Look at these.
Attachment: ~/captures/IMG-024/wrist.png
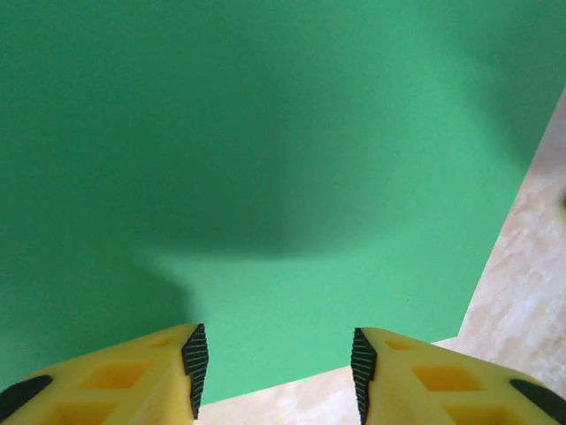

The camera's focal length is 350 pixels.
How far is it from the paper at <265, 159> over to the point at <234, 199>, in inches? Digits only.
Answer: 0.5
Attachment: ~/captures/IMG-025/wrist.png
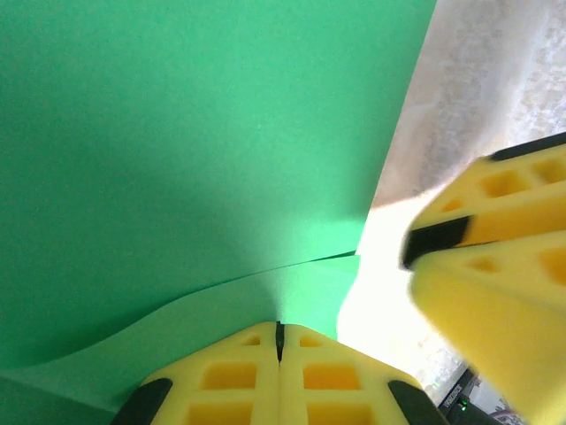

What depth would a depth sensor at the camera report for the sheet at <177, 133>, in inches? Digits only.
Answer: 2.2
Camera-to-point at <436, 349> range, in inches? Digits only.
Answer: 10.1
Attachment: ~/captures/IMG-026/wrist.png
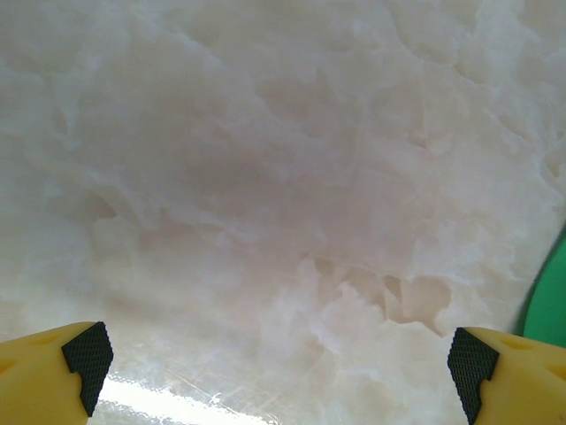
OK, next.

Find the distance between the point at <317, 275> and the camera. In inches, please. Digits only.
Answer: 6.2
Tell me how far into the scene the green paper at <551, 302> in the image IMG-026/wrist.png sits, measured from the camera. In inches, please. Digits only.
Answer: 7.2
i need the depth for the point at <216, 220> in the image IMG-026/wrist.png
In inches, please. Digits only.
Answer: 5.7
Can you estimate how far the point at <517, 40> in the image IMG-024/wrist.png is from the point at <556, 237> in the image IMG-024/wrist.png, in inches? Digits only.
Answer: 5.1
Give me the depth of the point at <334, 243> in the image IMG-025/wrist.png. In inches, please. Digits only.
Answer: 3.9
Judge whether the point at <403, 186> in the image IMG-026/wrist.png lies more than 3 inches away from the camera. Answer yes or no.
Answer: Yes
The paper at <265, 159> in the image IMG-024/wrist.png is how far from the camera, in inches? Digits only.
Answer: 3.5
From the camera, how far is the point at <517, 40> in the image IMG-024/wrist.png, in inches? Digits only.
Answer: 4.6
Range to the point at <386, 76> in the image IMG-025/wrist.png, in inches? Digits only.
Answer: 3.5
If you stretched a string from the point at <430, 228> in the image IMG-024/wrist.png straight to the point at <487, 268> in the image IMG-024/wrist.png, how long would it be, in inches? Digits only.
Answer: 2.3
